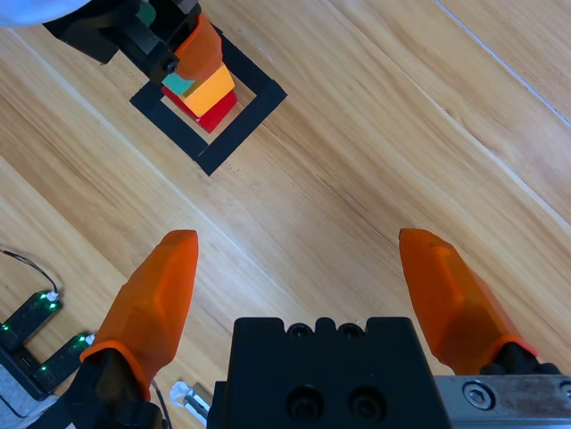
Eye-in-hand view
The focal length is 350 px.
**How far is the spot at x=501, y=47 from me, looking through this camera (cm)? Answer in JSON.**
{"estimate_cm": 31.2}

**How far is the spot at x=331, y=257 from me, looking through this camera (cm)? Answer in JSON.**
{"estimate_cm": 31.4}

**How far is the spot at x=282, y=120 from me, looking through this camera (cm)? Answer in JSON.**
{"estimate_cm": 31.5}

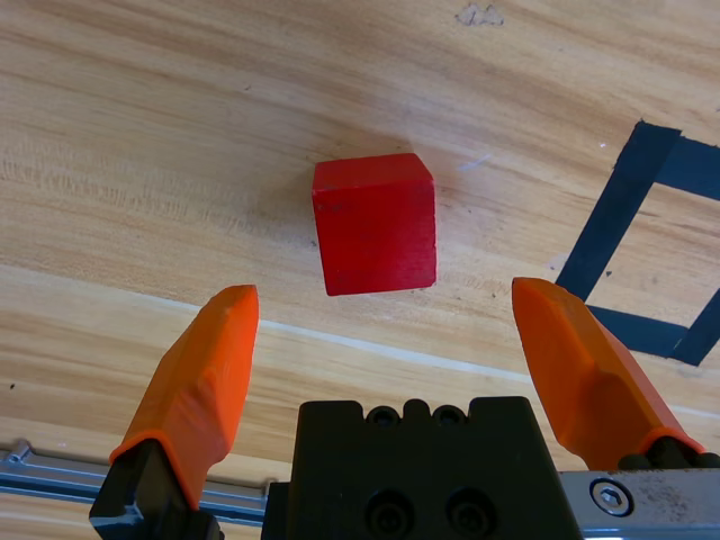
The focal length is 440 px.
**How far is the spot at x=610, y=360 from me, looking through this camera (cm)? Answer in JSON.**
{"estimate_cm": 9.6}

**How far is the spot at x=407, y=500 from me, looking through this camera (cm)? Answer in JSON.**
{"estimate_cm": 6.4}

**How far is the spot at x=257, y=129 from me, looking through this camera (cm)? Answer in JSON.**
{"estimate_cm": 17.1}

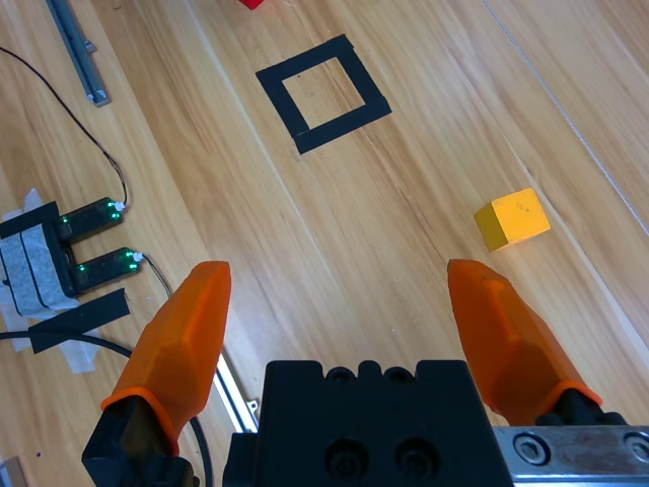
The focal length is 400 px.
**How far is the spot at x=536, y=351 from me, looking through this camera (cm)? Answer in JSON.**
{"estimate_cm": 9.8}

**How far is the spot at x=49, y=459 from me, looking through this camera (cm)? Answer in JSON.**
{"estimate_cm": 32.8}

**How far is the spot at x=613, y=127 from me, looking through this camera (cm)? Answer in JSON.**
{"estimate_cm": 39.4}

